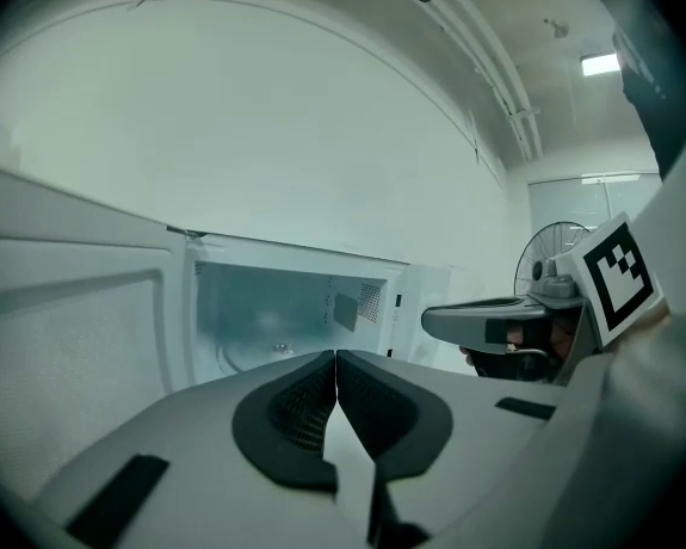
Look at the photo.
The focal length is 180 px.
So is point (x=313, y=217) further from the camera than 200 mm, would you say?
Yes.

which is nearer, point (x=352, y=155) or point (x=239, y=178)
Point (x=239, y=178).

Depth reading at point (x=283, y=236)?
About 466 mm.

Is point (x=292, y=168) or is point (x=482, y=192) the farther one from the camera?
Point (x=482, y=192).

What's the distance between point (x=283, y=236) and point (x=292, y=168)?
About 202 mm.

How far does the camera sit from point (x=239, y=131)?
About 362 mm.

